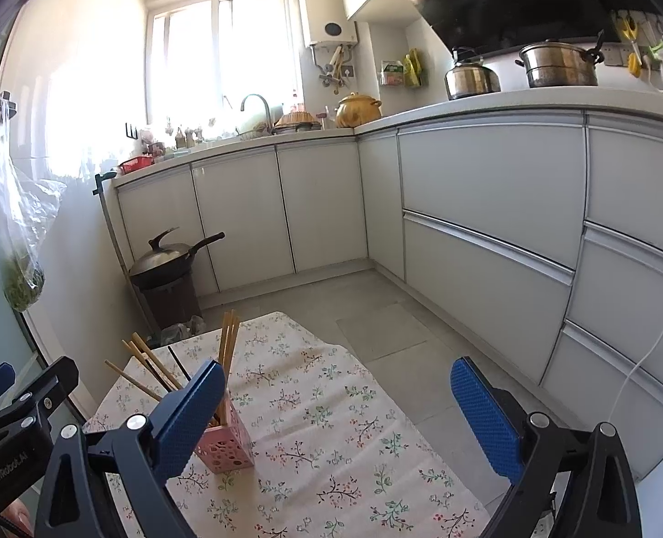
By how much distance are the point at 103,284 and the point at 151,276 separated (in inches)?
8.49

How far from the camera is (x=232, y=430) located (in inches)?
11.68

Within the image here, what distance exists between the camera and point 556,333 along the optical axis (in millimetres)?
480

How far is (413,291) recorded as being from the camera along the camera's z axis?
47.96 inches

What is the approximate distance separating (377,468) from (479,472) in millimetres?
366

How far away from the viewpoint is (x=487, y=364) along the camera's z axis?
77.3 centimetres

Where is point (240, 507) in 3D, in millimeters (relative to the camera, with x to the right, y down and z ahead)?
(-124, 312, 256)

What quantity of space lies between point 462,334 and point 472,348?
0.252ft

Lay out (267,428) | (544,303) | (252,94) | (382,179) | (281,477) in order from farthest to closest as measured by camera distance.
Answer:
(252,94) → (382,179) → (544,303) → (267,428) → (281,477)

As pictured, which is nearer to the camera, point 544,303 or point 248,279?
point 544,303

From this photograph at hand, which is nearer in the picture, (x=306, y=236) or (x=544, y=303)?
(x=544, y=303)

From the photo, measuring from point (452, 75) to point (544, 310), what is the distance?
90.0cm

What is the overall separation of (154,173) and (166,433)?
1.359 m

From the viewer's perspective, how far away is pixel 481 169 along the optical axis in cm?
62.7

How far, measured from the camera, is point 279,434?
0.376 meters

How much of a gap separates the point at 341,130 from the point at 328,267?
71.5cm

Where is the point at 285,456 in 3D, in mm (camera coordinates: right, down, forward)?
(-69, 270, 338)

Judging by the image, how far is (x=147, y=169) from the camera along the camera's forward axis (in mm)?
1035

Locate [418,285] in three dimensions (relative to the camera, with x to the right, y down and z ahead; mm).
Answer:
(351, 64, 1093)

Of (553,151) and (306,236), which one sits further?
(306,236)

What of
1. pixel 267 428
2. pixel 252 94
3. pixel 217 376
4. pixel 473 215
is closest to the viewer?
pixel 217 376

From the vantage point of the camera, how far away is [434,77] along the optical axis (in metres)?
1.308

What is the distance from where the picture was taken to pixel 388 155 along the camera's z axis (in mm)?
1067
